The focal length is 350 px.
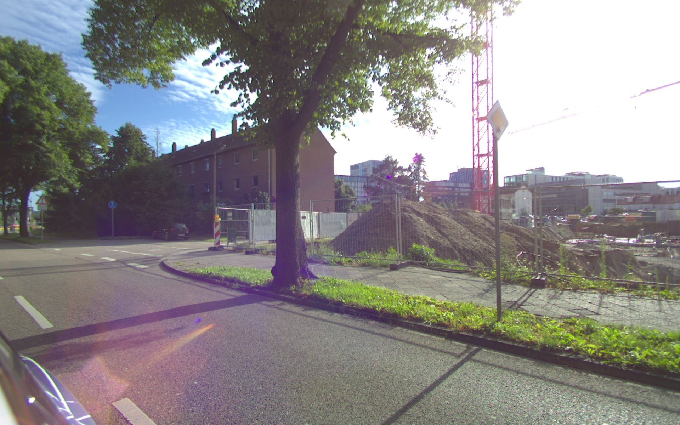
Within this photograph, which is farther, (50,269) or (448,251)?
(448,251)

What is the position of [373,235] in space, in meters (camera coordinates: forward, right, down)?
(16.34, 1.78, 1.08)

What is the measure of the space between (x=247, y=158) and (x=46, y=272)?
93.2ft

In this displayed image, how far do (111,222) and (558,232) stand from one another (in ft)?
228

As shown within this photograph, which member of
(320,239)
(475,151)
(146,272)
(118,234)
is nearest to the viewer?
(146,272)

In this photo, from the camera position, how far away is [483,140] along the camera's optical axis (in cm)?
4521

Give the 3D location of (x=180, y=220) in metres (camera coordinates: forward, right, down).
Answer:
(33.00, -14.37, 0.86)

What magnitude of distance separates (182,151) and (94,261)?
47.2 meters

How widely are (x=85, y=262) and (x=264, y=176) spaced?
76.6 feet

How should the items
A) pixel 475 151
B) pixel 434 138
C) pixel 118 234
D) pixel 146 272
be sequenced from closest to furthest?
pixel 146 272
pixel 434 138
pixel 118 234
pixel 475 151

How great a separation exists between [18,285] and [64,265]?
4.55m

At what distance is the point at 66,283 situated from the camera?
26.9ft

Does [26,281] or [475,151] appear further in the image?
[475,151]

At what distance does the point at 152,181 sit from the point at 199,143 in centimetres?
2493

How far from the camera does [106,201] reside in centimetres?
3184

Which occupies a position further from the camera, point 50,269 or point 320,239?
point 320,239

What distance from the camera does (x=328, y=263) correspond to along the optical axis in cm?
1093

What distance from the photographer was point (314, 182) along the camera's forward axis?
39.3 metres

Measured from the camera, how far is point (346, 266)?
10.2 metres

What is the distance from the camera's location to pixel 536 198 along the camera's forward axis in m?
7.40

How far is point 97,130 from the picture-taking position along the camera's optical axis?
3515 centimetres

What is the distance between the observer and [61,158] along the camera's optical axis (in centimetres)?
3131

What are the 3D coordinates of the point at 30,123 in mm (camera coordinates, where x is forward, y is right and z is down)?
(29405, -25272, -7140)
